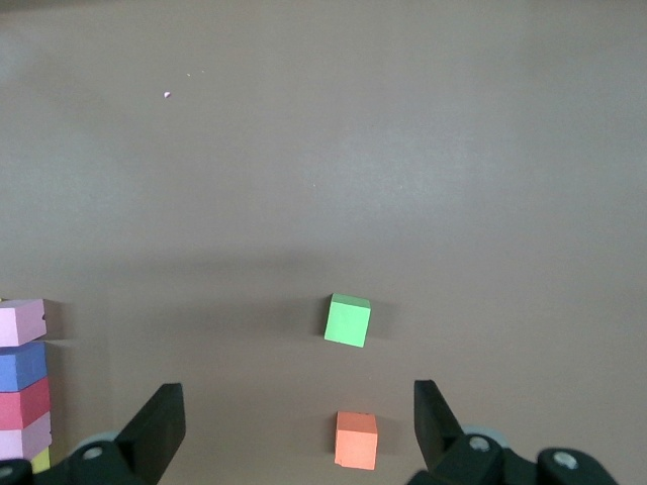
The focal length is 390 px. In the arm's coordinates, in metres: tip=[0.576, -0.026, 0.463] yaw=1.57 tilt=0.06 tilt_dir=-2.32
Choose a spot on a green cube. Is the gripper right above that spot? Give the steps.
Green cube: at (348, 319)
Going straight down, the gripper lands at: (329, 259)
Offset right in the image ≈ 0.029 m
Offset up in the image ≈ -0.085 m
Image right, in the arm's axes = (cos(yaw), sin(yaw)) = (cos(1.57), sin(1.57)) = (0.001, 1.000)
Image up, in the arm's axes = (-sin(yaw), cos(yaw)) = (-1.000, 0.001)
Move = offset right × image right + offset up × image up = 0.029 × (0.001, 1.000) + (-0.085) × (-1.000, 0.001) = (0.085, 0.029) m
New position = tip + move = (0.576, -0.026) + (0.085, 0.029) = (0.661, 0.003) m
Distance to move = √(0.085² + 0.029²) = 0.090 m
Lined up (within 0.02 m)? 0.090 ≥ 0.02, so no
